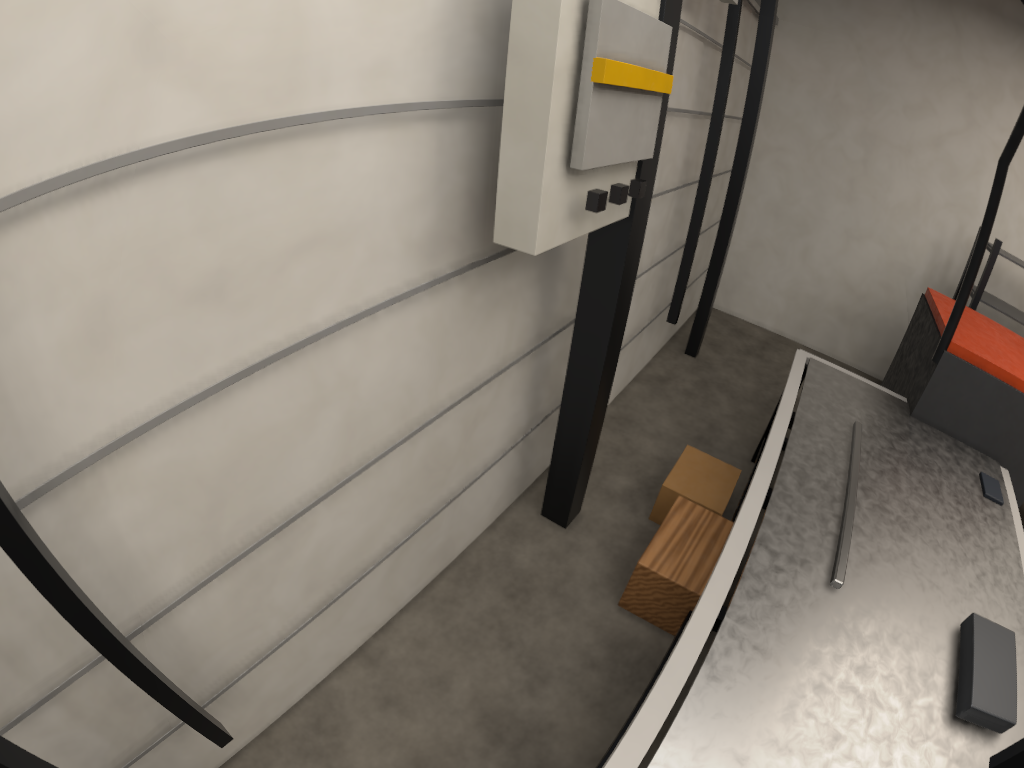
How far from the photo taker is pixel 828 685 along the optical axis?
3.920 feet

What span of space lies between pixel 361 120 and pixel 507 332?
1194 mm

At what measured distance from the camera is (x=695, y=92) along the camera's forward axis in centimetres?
293.4

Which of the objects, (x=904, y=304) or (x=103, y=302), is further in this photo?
(x=904, y=304)

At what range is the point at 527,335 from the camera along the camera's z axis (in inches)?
91.64

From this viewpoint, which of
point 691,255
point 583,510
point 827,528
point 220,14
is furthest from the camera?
point 691,255

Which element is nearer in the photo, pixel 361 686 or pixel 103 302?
pixel 103 302

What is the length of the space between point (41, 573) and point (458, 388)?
5.236ft

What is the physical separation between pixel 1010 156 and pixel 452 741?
3.939 m

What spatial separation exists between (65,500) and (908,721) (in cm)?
245.7

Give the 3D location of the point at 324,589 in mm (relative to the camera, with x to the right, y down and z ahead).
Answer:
(-728, 798, 1765)

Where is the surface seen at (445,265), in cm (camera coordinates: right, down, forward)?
(-22.0, -39.2, 163.7)

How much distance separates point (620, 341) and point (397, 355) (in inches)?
43.84

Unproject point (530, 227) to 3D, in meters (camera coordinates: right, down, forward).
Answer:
(0.051, -0.434, 1.359)

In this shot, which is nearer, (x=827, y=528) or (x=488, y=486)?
(x=827, y=528)

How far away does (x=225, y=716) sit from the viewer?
1.478 meters

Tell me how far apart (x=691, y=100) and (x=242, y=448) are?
333.1 centimetres

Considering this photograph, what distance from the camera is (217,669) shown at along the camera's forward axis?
137.8 centimetres

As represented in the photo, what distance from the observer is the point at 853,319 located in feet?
15.311

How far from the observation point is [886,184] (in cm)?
384.1

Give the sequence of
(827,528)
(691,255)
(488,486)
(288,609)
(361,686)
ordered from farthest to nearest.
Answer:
(691,255) > (488,486) > (361,686) > (827,528) > (288,609)

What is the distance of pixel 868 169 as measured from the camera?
3895 millimetres

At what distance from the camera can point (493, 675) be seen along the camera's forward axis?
2.128 m
